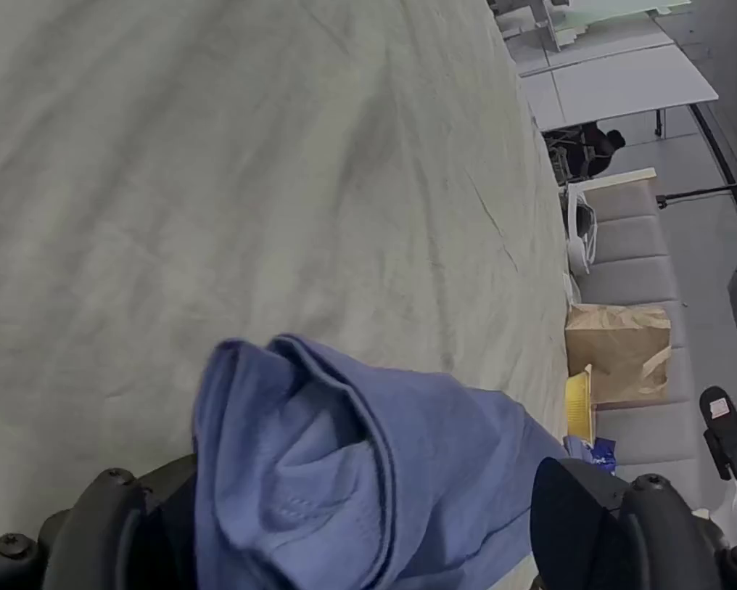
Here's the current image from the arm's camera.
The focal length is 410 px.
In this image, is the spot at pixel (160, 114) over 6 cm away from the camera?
yes
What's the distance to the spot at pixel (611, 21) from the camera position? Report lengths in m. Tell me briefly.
Relative to the camera, the spot at pixel (611, 21) sits at a depth of 3.02 m.
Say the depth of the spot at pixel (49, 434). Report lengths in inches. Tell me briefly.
The spot at pixel (49, 434) has a depth from the camera of 3 in.
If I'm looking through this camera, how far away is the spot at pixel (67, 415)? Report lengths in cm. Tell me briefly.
From where the picture was taken, the spot at pixel (67, 415) is about 7 cm away.
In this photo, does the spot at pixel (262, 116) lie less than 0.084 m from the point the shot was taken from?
no
